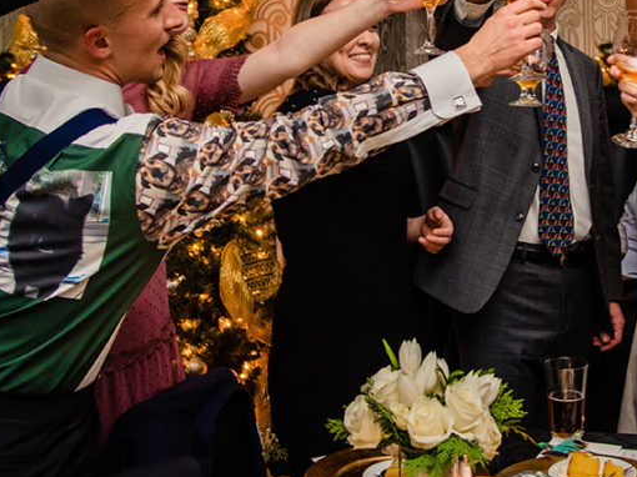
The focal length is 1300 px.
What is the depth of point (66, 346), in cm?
213.8
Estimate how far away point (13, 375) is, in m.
2.108
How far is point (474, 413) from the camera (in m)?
1.964
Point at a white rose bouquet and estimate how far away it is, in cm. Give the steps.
Location: (430, 413)
Edges: (331, 418), (523, 415)
Size in the image = sqrt((523 - 331)^2 + (418 - 415)^2) = 192 px
Actual size ≈ 29.5 cm
Depth = focal length * actual size / size in the image = 1300 * 29.5 / 192 = 199.7 cm
